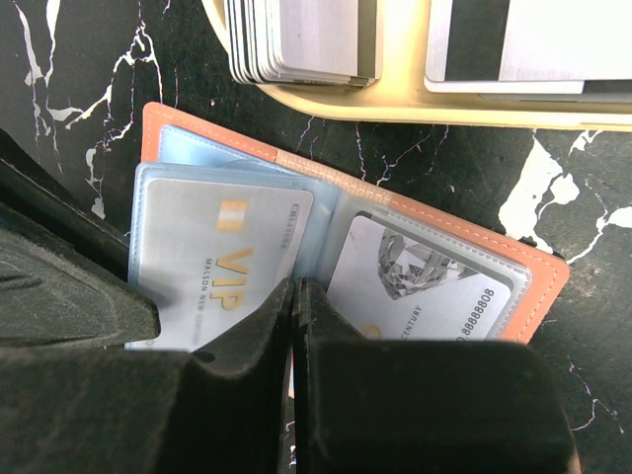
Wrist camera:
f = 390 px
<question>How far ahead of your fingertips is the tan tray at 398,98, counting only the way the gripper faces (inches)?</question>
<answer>0.8 inches</answer>
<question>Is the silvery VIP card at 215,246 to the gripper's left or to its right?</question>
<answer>Left</answer>
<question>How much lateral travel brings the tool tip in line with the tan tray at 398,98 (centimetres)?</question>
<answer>3.2 centimetres right</answer>
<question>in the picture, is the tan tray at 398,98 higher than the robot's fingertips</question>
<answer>Yes</answer>
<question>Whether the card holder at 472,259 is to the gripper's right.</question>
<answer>Yes</answer>
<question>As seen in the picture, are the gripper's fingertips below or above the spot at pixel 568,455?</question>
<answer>Above</answer>
